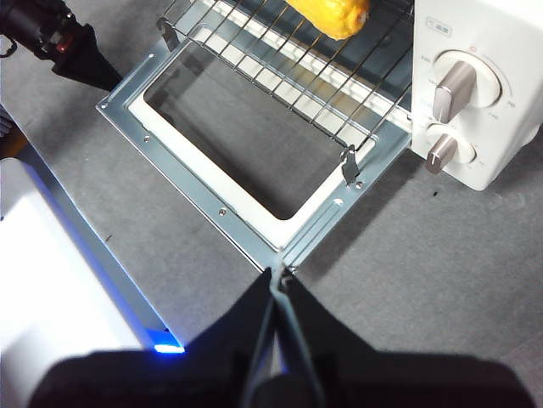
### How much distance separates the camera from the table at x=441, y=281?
Depth: 0.313 m.

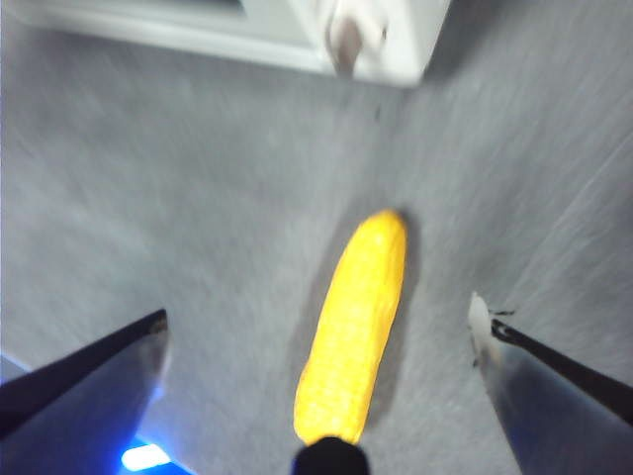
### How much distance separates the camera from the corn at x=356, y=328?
Depth: 0.239 m.

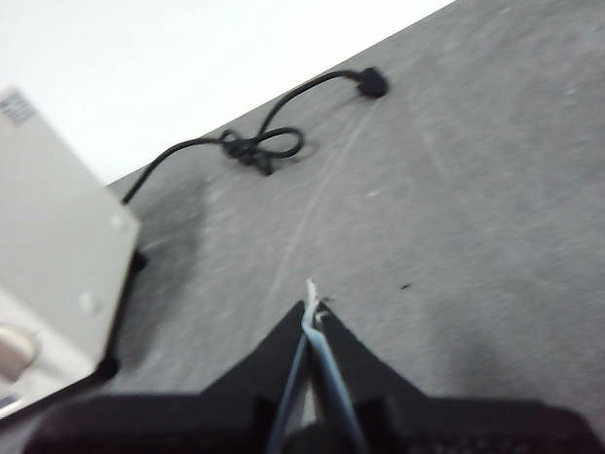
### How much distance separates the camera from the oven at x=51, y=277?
Depth: 0.310 m.

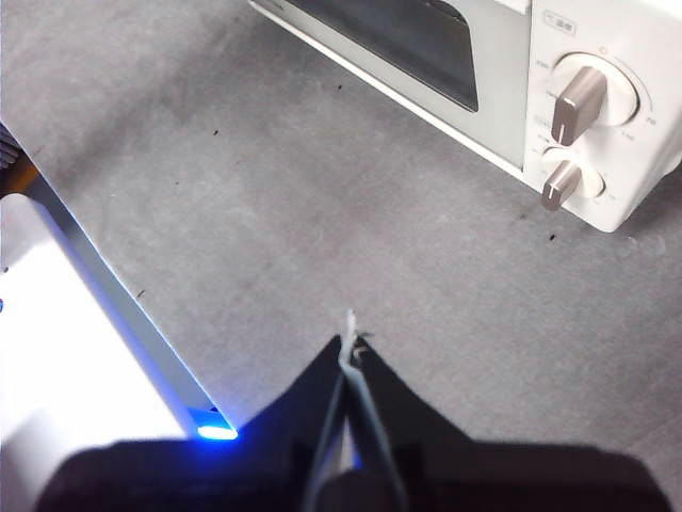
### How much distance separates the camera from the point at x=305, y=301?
Depth: 0.373 m.

